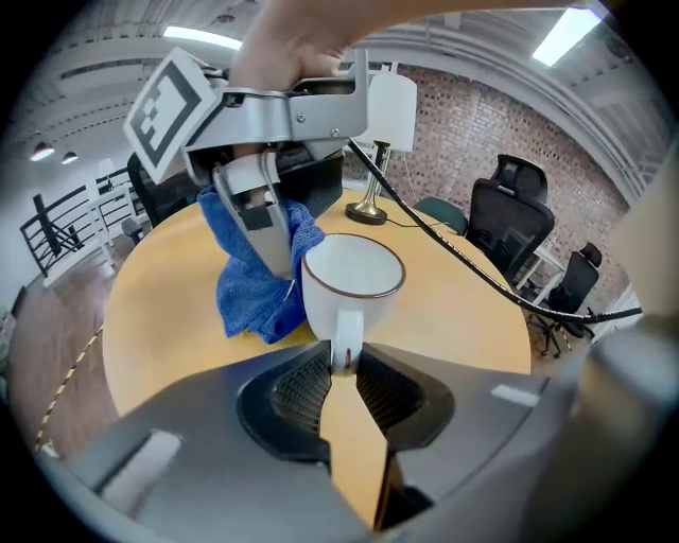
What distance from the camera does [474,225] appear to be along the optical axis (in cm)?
77.7

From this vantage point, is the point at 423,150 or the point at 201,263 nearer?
the point at 201,263

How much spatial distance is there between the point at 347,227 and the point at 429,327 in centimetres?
29.0

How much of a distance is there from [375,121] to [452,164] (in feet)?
6.676

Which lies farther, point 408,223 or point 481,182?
point 481,182

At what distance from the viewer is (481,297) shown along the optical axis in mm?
261

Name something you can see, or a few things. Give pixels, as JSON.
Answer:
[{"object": "black cable", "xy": [456, 250]}]

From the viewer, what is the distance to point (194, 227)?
0.957ft

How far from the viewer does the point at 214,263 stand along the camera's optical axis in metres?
0.217

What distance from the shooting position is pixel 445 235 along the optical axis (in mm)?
488

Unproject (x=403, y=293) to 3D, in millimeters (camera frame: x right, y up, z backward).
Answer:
(100, -42, -241)

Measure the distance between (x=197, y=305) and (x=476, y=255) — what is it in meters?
0.676

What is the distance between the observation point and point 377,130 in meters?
0.287

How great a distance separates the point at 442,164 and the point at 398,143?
6.494 ft

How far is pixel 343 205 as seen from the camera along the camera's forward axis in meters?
0.543

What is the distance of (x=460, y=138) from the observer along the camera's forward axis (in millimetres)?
1317

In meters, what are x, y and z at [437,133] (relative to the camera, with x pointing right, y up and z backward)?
(1.171, 1.613, -1.410)

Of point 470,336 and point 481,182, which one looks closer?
point 470,336
